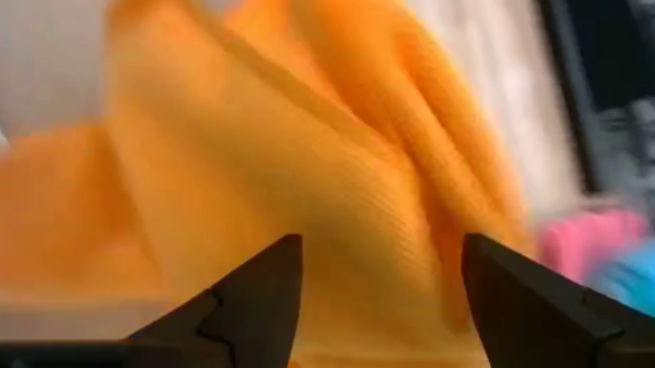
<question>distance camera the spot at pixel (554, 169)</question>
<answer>~40.4 centimetres</answer>
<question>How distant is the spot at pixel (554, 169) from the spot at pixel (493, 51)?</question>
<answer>~12.9 centimetres</answer>
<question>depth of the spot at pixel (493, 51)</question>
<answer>~38.0 centimetres</answer>
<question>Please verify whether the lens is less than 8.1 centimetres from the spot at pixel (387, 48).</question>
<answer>no</answer>
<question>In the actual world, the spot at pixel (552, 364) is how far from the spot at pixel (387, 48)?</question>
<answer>~9.0 centimetres</answer>
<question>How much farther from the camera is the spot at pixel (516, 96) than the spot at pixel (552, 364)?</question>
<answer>~31.8 centimetres</answer>
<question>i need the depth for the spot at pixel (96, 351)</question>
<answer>~3.6 centimetres</answer>
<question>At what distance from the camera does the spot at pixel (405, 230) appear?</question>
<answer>~11.4 centimetres</answer>
